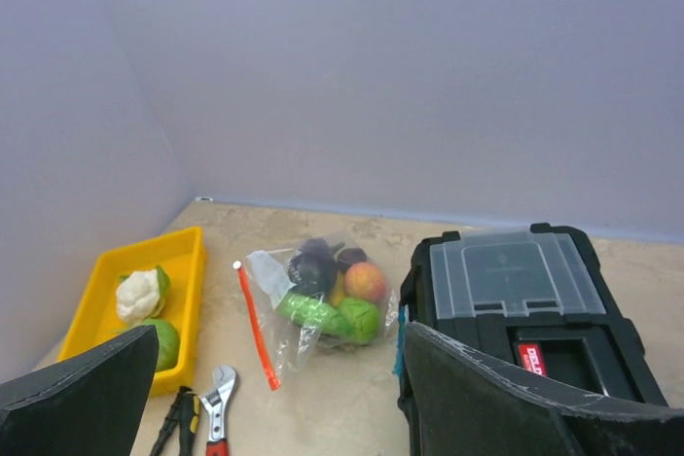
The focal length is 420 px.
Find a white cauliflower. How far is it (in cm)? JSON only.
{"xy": [143, 290], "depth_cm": 77.8}
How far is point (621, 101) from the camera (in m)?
0.559
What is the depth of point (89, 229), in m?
0.918
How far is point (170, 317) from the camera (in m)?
0.810
